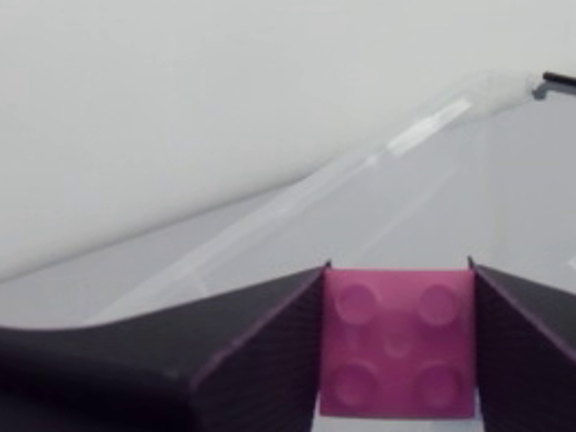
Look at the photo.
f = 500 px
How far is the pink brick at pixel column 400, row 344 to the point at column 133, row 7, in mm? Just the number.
418
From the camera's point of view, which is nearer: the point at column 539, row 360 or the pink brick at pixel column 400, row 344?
point at column 539, row 360
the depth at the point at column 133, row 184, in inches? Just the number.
19.9
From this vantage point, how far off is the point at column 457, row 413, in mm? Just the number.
89
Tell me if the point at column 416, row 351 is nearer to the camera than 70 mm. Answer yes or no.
no
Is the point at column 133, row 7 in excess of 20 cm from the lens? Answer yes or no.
yes
